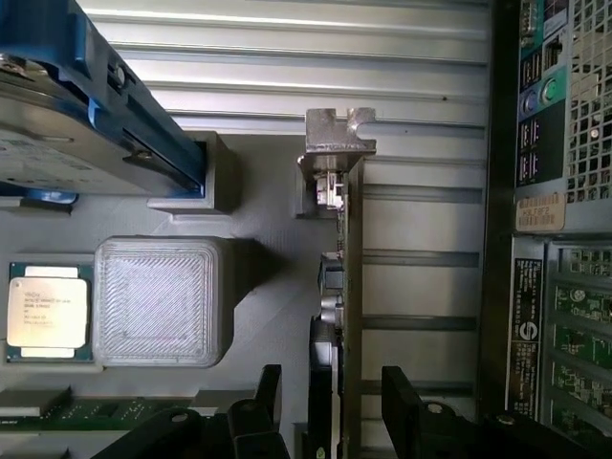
Input: Point to the ribbed metal table.
Output: x=287, y=57
Input: Give a pixel on the small square silver processor chip, and its distance along the optical axis in cm.
Output: x=48, y=311, 20.1 centimeters
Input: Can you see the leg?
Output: no
Input: How far into the scene is the grey moulded holder tray at x=268, y=220, counting from the camera? I need it in cm.
Output: 22.2
